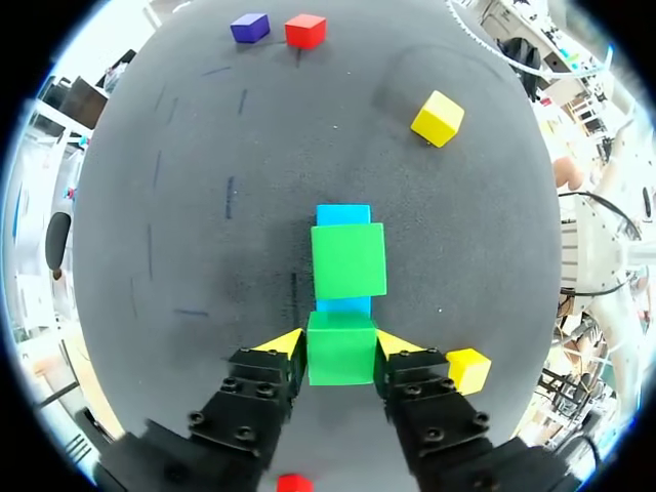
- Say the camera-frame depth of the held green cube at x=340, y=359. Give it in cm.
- 8.6 centimetres
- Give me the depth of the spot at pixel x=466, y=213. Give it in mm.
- 155 millimetres
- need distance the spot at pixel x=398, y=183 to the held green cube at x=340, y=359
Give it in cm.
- 12.4 centimetres
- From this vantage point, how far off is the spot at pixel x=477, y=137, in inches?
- 6.2 inches
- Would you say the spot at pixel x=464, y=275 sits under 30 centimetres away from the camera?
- Yes
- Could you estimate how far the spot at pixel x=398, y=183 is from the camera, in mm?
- 150 millimetres
